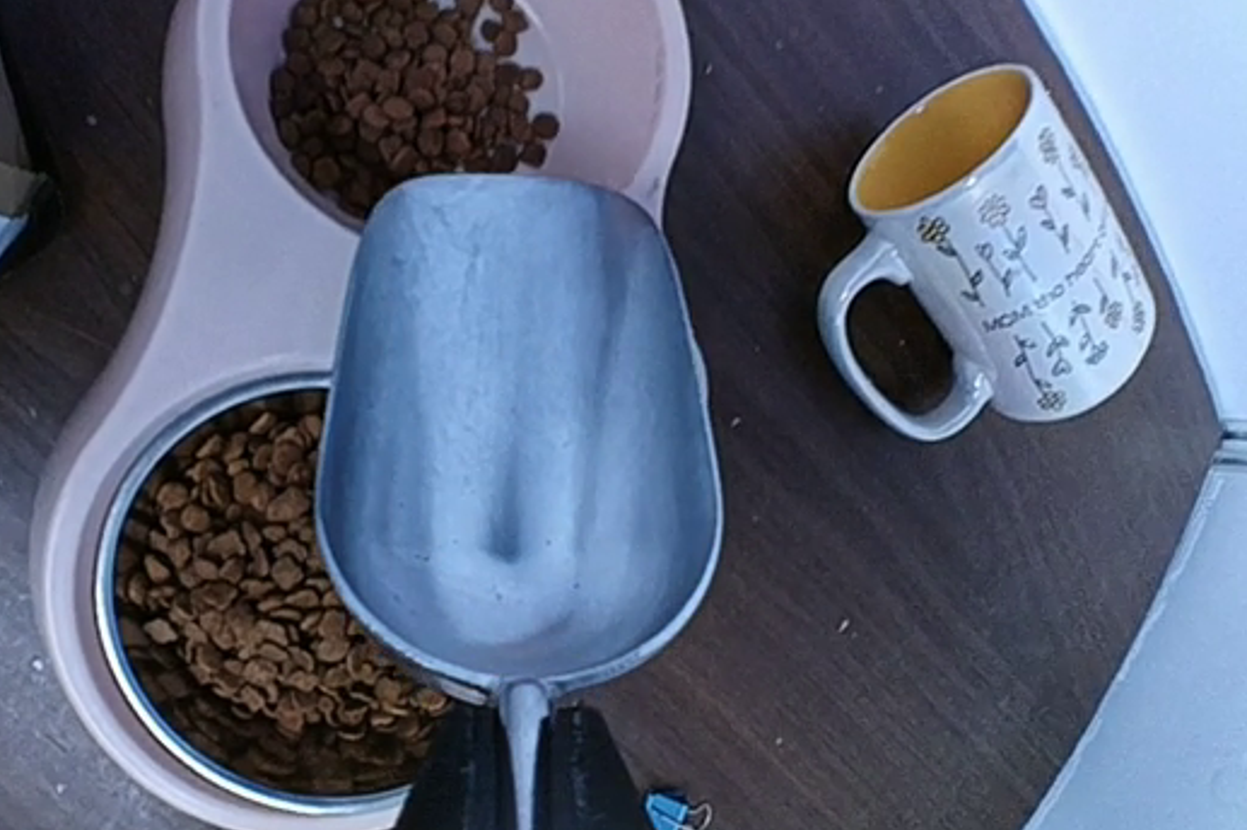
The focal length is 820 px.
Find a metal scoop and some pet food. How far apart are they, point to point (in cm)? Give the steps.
Metal scoop: pixel (519, 428), depth ≈ 11.5 cm
Pet food: pixel (404, 66), depth ≈ 24.1 cm
Difference across the image ≈ 9.6 cm
Depth difference = 24.1 - 11.5 = 12.6 cm
Total distance = √(difference across the image² + depth difference²) = √(9.6² + 12.6²) = 15.8 cm
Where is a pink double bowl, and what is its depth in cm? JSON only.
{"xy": [247, 295], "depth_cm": 18.5}
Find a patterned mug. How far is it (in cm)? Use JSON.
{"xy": [994, 247], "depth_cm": 24.3}
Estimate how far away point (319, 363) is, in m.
0.19
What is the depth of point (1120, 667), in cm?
38.5
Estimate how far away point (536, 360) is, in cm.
12.0
